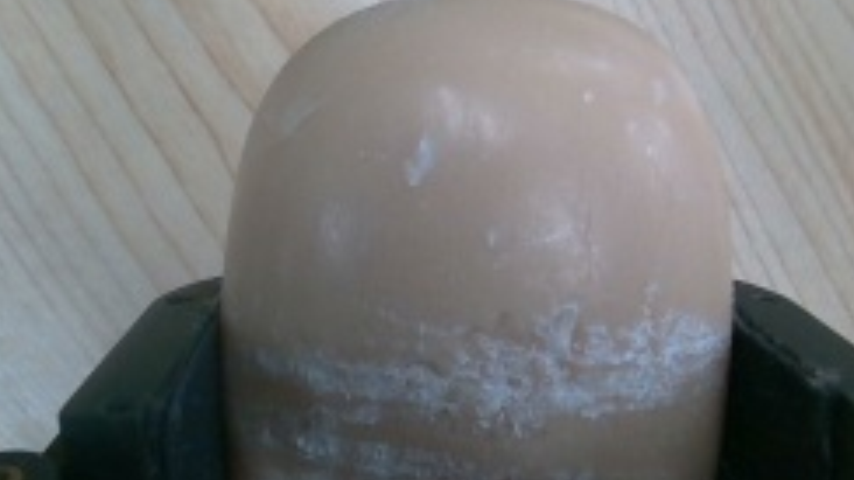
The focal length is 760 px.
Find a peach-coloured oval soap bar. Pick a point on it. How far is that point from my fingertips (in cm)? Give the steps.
Where the fingertips would meet: pixel (482, 352), depth ≈ 11.2 cm
Peach-coloured oval soap bar: pixel (477, 289), depth ≈ 6.4 cm
Forward = object depth − fingertip depth = 6.4 − 11.2 = -4.8 cm
Right of the fingertips ≈ -0.4 cm
Down from the fingertips ≈ -0.8 cm
Distance = √(forward² + right² + down²) = √((-4.8)² + (-0.4)² + (-0.8)²) = 4.9 cm
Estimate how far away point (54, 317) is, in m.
0.145
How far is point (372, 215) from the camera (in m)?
0.065
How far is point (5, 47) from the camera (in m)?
0.133
